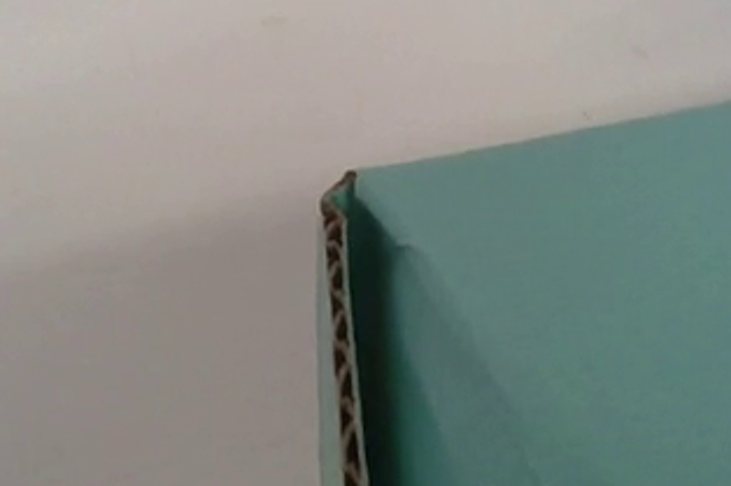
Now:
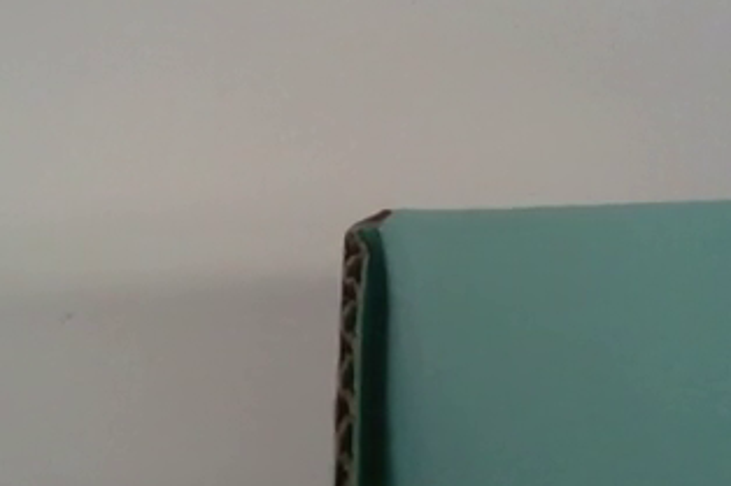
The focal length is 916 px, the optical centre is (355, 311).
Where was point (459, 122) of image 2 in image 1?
out of view
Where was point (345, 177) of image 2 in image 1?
out of view
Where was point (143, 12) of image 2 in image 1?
out of view
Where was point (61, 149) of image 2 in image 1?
out of view
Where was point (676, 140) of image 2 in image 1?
out of view
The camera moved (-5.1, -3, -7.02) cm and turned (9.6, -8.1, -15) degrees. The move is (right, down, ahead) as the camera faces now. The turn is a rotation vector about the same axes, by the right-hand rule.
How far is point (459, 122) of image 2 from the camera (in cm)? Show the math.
Match in image 1: out of view, so can't triangulate
Depth by eye ≈ 35.1 cm
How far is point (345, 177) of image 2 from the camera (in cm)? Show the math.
Match in image 1: out of view, so can't triangulate
Depth by eye ≈ 32.3 cm
